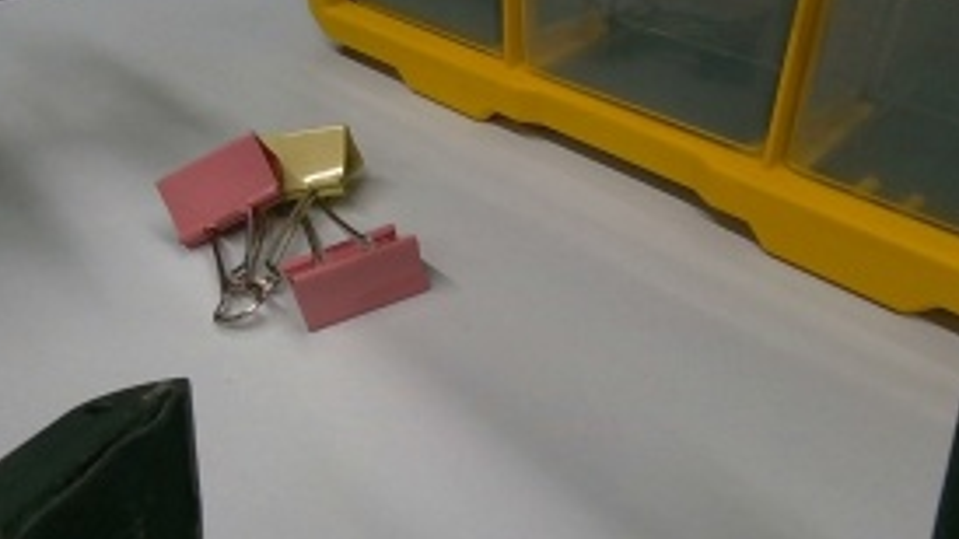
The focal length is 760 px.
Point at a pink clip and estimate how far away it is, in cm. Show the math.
Position in the image: (351, 278)
Edge pixels: (300, 296), (419, 254)
Size in pixels = √((419 − 300)² + (296 − 254)²) = 126 px
Physical size ≈ 4.0 cm
Distance = focal length × physical size / size in pixels = 760 × 4.0 / 126 = 24.1 cm
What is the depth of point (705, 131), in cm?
26.6
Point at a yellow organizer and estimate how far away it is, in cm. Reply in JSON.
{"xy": [929, 92], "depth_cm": 20.7}
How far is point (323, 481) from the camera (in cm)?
20.3
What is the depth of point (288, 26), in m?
0.432
